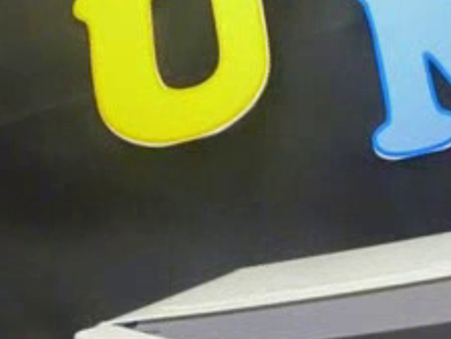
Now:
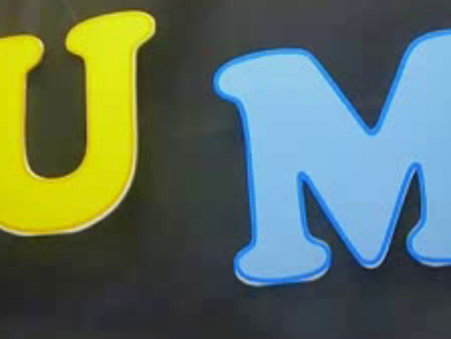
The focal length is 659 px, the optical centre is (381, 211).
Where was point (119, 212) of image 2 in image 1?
[257, 109]
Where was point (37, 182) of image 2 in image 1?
[172, 94]
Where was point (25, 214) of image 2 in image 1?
[162, 125]
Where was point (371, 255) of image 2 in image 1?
out of view
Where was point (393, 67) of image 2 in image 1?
out of view
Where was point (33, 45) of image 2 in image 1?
out of view
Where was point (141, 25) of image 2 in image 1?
out of view
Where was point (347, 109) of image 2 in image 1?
out of view
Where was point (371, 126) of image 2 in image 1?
out of view
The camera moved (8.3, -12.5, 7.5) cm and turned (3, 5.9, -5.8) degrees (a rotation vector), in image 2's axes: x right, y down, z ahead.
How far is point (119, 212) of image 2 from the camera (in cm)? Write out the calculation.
Match in image 1: (257, 109)
Lens distortion: too large to triangulate
Depth ≈ 74.6 cm
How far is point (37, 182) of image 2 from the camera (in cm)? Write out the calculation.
Match in image 1: (172, 94)
Lens distortion: too large to triangulate
Depth ≈ 76.2 cm
